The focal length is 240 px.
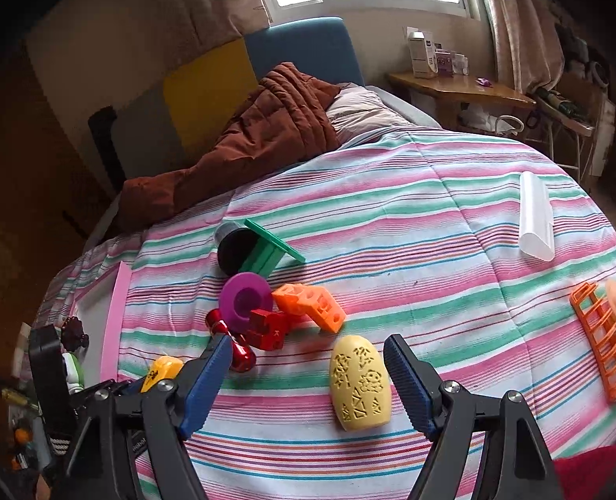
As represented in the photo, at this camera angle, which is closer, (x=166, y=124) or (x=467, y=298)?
(x=467, y=298)

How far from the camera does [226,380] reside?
0.617 feet

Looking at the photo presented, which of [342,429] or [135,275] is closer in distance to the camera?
[342,429]

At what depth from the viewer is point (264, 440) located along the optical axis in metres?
0.14

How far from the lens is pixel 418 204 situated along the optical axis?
277 millimetres

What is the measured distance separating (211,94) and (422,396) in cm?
100.4

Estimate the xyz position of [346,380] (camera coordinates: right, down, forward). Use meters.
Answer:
(0.027, 0.087, 0.146)

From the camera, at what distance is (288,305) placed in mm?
202

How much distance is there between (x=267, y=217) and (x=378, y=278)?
7.03 inches

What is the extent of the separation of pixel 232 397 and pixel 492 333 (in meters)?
0.23

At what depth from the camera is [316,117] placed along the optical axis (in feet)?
1.42

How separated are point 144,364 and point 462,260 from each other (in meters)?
0.37

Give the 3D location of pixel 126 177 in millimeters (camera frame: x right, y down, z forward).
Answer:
(-869, -371, 896)

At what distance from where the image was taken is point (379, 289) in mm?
217

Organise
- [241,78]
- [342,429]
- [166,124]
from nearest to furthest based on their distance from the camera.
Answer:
[342,429] < [241,78] < [166,124]

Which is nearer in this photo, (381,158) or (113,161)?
(381,158)

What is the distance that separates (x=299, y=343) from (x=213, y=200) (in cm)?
31.6

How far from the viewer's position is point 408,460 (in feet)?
0.36

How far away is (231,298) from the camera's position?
20.3cm

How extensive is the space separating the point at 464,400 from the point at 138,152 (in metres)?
1.23

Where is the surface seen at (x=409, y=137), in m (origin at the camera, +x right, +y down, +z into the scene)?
(0.184, -0.209, 0.382)

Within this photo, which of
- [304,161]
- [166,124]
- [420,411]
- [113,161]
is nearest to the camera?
[420,411]

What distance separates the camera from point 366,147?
380 millimetres
